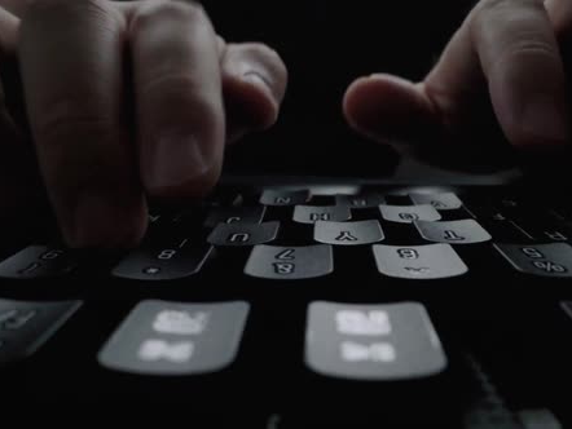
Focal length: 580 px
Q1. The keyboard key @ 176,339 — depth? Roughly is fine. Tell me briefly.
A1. Roughly 64 mm.

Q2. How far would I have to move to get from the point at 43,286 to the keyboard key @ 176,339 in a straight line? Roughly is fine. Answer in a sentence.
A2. It's about 27 mm.

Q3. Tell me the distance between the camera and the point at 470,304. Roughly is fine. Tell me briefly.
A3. 75 mm from the camera.

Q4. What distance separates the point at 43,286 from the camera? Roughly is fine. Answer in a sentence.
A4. The point at 43,286 sits about 79 mm away.

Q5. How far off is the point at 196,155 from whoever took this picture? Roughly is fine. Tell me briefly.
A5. 89 mm or so.

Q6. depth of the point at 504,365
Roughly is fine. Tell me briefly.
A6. About 65 mm from the camera.

